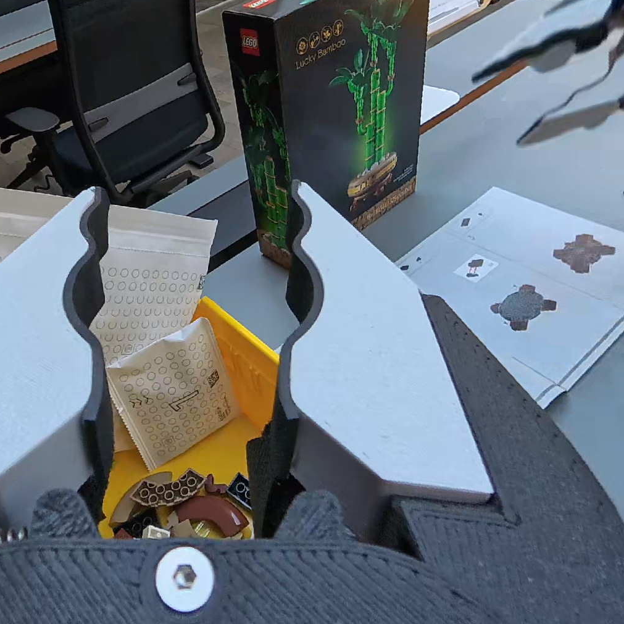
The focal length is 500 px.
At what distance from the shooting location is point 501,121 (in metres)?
0.702

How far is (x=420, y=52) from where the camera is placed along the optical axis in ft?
1.573

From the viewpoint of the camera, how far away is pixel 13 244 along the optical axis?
241 millimetres

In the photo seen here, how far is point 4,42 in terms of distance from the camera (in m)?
1.390

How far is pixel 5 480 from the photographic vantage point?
0.060 m

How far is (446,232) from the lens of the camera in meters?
0.559

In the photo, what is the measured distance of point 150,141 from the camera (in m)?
1.362

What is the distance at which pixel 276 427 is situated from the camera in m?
0.081
